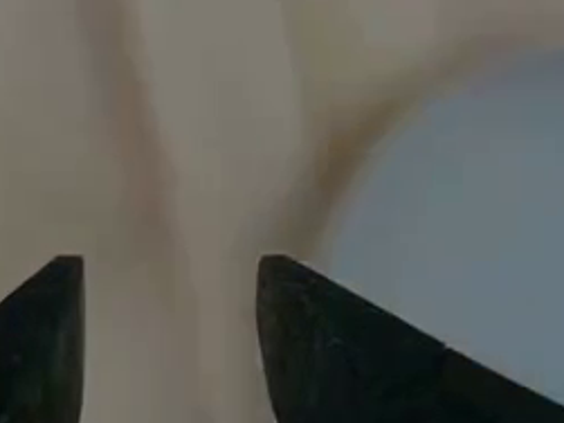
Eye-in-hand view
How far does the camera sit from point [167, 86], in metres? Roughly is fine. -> 0.20m
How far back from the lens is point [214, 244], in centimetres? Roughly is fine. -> 21cm
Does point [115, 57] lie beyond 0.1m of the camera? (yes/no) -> yes
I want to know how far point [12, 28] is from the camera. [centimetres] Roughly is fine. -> 18cm
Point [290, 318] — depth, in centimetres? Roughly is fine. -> 9cm
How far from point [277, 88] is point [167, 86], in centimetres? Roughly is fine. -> 3cm
